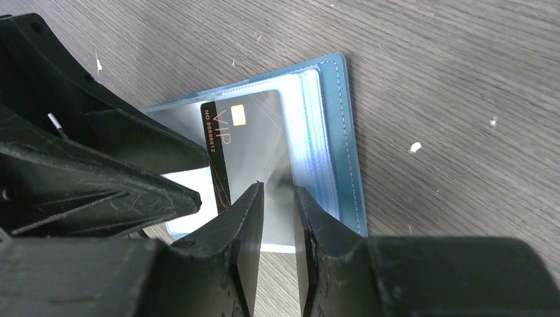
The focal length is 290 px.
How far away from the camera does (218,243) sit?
7.4cm

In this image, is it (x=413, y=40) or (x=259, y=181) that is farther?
(x=259, y=181)

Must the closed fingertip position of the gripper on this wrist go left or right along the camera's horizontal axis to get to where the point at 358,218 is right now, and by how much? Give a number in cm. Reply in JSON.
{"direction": "right", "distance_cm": 4.1}

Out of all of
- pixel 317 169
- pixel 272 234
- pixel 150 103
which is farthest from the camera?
pixel 150 103

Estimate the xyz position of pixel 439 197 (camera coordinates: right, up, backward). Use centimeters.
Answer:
(6.8, -1.6, -12.2)

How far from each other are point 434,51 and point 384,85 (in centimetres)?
2.3

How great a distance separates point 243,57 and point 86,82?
89 millimetres

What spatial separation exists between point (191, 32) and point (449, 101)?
0.532 feet

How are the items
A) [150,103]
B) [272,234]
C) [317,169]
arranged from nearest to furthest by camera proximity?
[317,169], [272,234], [150,103]

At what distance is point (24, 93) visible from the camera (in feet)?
0.48

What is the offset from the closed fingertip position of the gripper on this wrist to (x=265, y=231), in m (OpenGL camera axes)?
(-0.006, -0.025, -0.017)

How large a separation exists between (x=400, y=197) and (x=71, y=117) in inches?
7.10

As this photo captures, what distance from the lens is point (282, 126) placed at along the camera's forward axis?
149 mm

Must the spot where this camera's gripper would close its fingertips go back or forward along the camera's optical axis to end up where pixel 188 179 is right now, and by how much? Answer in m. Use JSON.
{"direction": "forward", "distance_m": 0.040}

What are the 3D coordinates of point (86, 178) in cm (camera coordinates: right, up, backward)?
(-8.9, -0.9, -12.9)

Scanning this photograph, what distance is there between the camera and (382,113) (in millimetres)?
131

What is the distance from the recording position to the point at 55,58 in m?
0.15

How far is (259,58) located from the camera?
0.16 meters

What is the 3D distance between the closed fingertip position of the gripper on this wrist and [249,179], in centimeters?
2.3

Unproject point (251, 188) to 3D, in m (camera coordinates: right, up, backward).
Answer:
(-0.014, -0.014, -0.136)

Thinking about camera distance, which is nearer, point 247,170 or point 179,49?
point 247,170

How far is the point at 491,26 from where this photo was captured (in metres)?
0.11

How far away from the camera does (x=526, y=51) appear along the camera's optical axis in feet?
0.33

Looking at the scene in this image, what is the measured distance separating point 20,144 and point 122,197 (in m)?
0.04

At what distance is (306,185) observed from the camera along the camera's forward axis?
0.15 meters

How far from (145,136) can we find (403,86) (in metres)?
0.14

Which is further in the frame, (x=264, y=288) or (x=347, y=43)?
(x=264, y=288)
